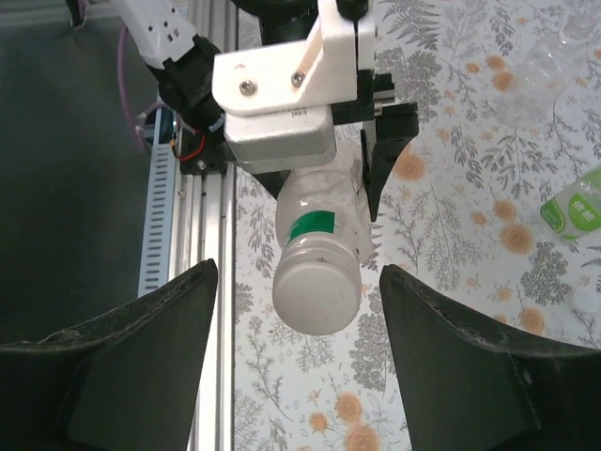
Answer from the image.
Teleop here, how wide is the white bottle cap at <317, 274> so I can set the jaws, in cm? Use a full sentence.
The white bottle cap at <317, 274> is approximately 3.8 centimetres in width.

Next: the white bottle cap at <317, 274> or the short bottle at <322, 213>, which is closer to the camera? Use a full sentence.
Looking at the white bottle cap at <317, 274> and the short bottle at <322, 213>, what sits nearer the lens is the white bottle cap.

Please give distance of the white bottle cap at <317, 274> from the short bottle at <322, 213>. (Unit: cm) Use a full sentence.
As the crow flies, the white bottle cap at <317, 274> to the short bottle at <322, 213> is 5.1 centimetres.

